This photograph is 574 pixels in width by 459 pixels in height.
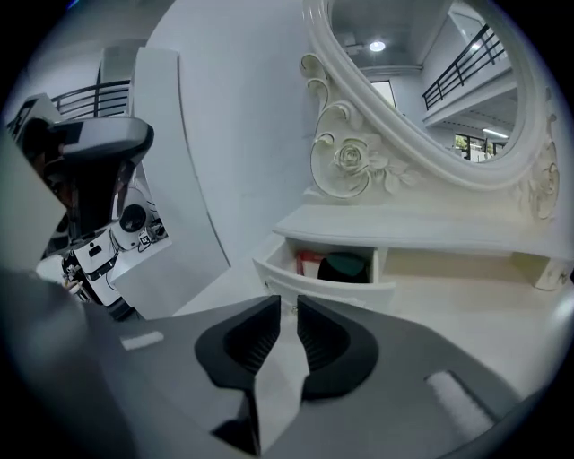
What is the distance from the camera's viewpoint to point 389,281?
177 millimetres

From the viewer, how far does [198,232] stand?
2.192ft

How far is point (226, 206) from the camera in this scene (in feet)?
1.929

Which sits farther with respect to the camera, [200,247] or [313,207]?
[200,247]

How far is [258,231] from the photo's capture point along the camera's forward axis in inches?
21.29

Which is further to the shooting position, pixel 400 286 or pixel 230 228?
pixel 230 228

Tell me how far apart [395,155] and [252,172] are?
1.298 feet

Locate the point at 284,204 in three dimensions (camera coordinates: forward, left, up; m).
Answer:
(0.412, 0.006, 0.074)

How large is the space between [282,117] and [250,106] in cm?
12.6

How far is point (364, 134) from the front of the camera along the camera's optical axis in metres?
0.189

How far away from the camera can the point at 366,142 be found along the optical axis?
193 mm

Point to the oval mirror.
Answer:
(421, 80)

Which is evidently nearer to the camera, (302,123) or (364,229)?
(364,229)

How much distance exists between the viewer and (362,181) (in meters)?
0.224

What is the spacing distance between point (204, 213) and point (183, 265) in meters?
0.306

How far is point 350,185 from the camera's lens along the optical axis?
0.241 metres

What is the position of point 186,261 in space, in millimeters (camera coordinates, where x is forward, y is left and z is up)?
(616, 538, -175)

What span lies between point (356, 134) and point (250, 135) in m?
0.314
